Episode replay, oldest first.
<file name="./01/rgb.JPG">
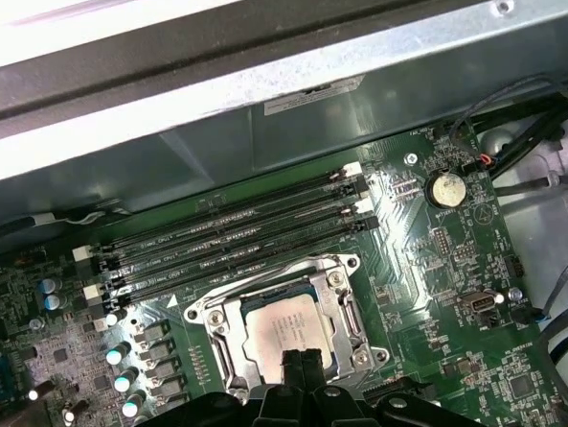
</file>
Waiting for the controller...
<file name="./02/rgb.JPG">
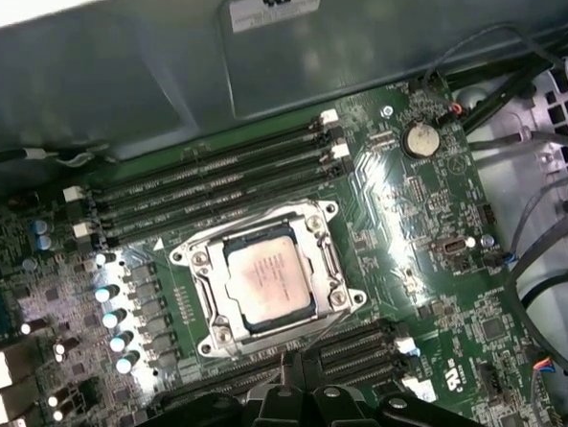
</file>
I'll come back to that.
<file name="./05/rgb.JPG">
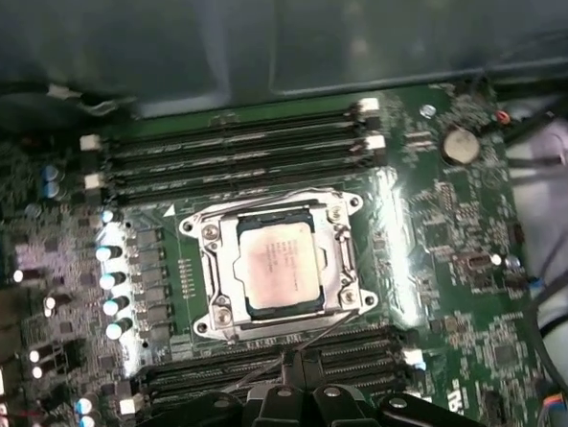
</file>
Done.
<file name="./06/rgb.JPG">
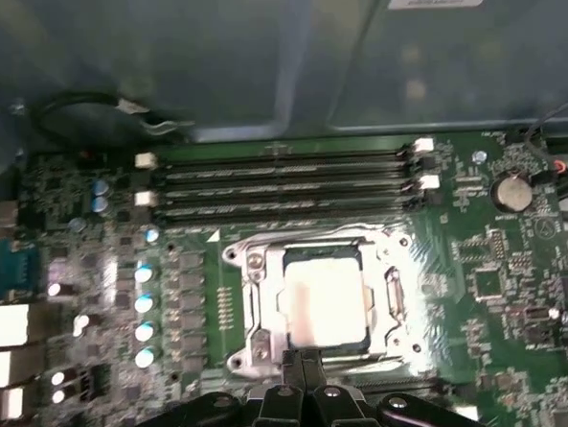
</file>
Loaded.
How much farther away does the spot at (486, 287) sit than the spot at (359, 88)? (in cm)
3.7 cm.
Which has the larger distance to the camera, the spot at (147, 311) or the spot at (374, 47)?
The spot at (147, 311).
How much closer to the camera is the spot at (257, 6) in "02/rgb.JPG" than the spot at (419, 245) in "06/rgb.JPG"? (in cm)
9.5 cm.
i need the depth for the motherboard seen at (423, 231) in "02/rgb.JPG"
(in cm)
23.5 cm.
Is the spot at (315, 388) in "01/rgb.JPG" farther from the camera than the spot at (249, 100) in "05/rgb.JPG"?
No.
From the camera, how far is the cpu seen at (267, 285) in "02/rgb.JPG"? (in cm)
21.8 cm.
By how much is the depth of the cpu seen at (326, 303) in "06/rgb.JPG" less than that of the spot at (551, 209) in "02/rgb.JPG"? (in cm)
6.2 cm.
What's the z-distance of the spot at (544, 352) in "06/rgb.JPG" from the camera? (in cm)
20.6 cm.
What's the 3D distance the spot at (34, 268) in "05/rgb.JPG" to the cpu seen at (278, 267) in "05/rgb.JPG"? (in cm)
13.4 cm.
